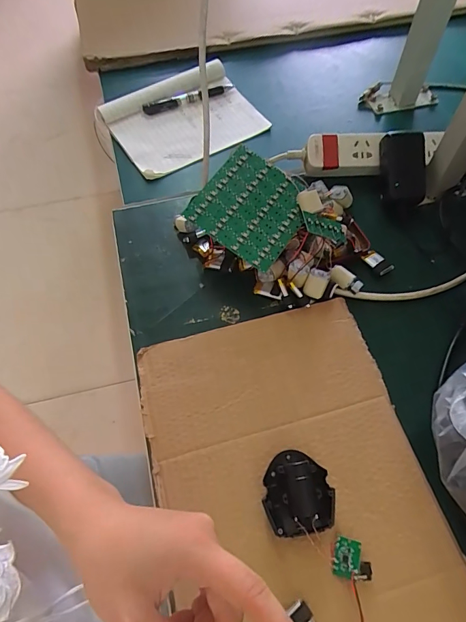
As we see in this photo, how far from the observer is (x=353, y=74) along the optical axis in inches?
25.11

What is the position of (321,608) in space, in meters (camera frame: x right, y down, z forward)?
(0.063, 0.211, 0.273)

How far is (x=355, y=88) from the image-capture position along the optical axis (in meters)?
0.620

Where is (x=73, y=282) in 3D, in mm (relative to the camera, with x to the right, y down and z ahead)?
(-588, -106, 1411)

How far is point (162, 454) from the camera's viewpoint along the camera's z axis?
327mm

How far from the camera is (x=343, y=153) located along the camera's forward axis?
470 millimetres

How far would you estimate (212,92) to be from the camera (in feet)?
1.866

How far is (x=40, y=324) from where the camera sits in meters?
1.333

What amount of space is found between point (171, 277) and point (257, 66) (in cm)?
42.8

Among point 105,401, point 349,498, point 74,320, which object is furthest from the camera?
point 74,320

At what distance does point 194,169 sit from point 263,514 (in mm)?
417

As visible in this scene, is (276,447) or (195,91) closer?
(276,447)

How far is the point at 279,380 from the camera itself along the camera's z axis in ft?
1.163

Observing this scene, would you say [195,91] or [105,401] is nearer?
[195,91]

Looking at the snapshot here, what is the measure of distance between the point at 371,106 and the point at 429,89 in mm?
96

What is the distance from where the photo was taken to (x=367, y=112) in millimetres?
571

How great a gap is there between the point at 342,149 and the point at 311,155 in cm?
3.9

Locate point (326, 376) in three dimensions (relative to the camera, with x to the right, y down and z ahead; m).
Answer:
(0.087, 0.061, 0.356)

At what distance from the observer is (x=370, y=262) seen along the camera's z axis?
418 millimetres

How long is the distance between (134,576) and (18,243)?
5.193 feet

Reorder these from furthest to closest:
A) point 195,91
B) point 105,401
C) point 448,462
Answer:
point 105,401
point 195,91
point 448,462

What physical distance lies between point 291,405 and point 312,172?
0.300 meters
